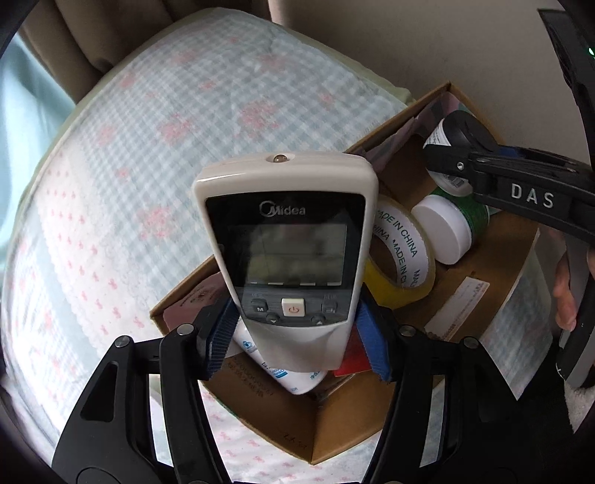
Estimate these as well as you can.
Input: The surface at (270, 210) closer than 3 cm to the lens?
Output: no
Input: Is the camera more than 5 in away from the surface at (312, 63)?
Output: yes
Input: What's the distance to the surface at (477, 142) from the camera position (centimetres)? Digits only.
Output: 10.8
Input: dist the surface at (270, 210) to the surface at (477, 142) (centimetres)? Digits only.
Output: 14.1
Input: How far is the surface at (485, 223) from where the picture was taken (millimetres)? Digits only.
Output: 164
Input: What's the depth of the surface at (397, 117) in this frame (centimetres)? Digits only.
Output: 14.0
